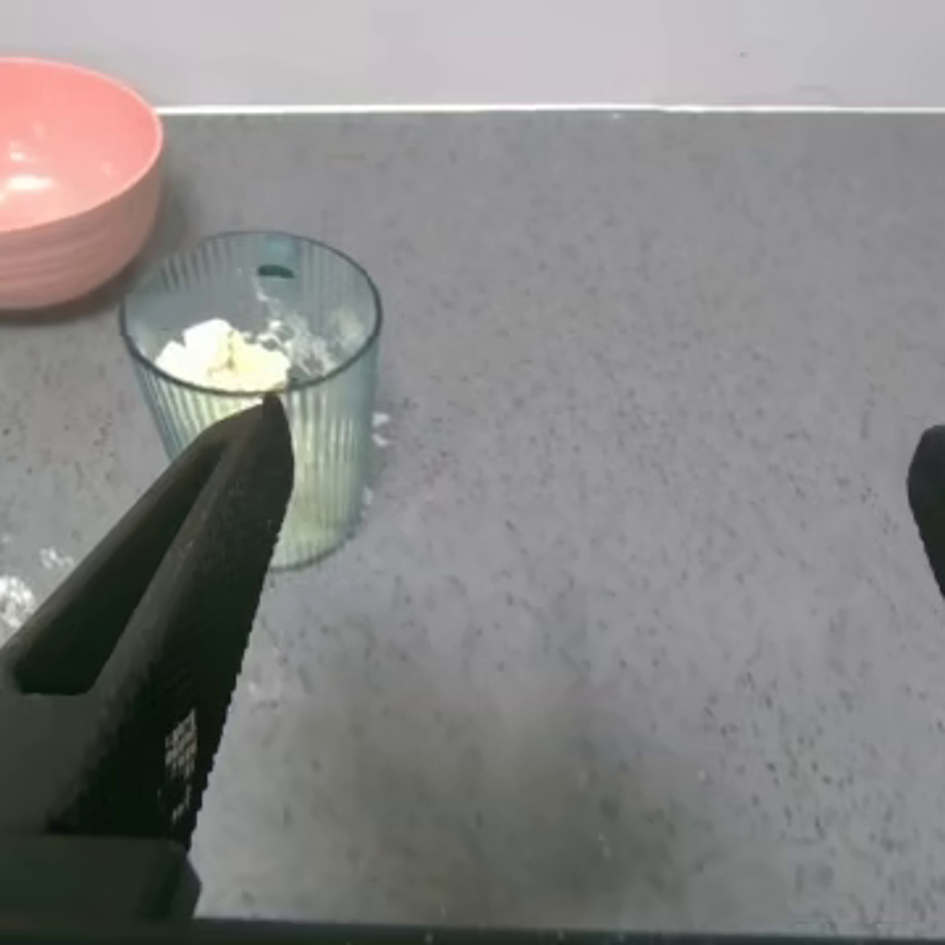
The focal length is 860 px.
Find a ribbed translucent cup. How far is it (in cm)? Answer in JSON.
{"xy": [263, 279], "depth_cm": 33.0}
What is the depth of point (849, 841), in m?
0.308
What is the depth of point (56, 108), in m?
0.441
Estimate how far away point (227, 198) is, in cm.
49.8
